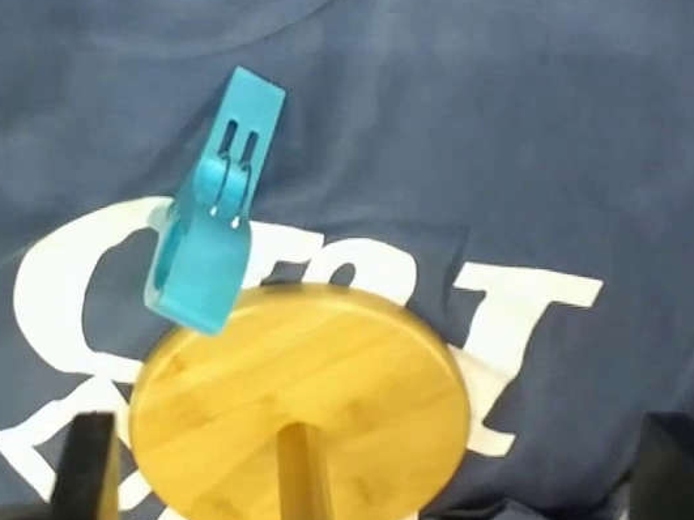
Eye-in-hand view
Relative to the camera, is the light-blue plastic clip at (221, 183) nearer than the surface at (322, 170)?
yes

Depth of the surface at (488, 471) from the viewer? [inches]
Roughly 19.1 inches.

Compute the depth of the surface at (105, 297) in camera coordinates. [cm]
It's about 41.0 centimeters away.

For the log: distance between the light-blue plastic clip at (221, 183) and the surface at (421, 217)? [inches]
That's roughly 4.1 inches.

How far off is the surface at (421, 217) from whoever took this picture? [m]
It's 0.413 meters away.

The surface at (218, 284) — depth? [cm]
Somewhere near 30.7 centimeters.

